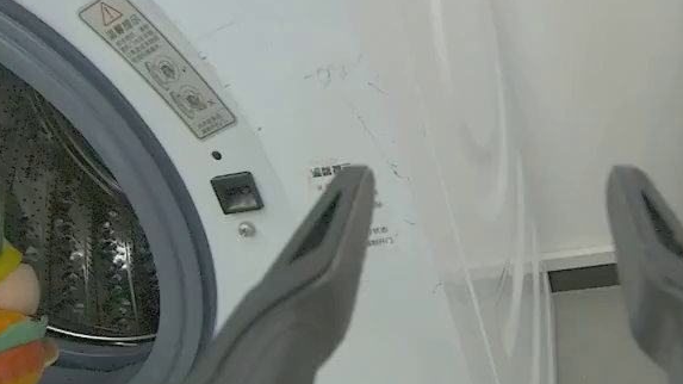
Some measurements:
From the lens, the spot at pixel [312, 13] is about 251 mm away.
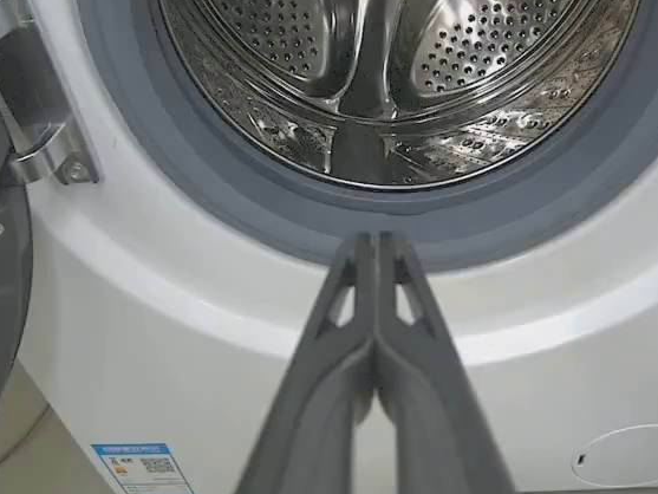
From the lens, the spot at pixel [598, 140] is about 352 mm away.
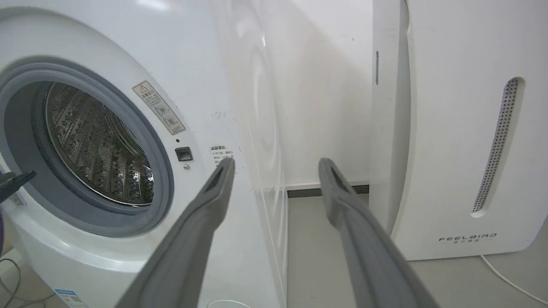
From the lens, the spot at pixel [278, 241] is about 505 mm away.
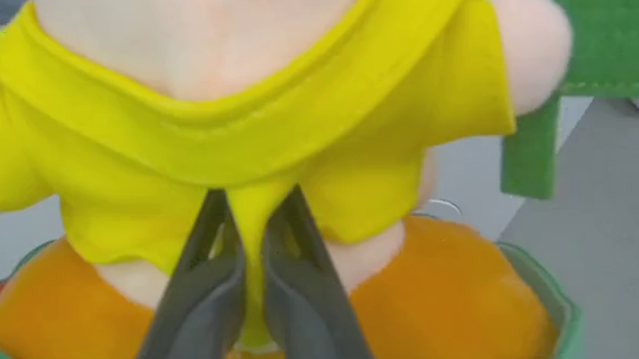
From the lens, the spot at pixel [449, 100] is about 108 mm away.
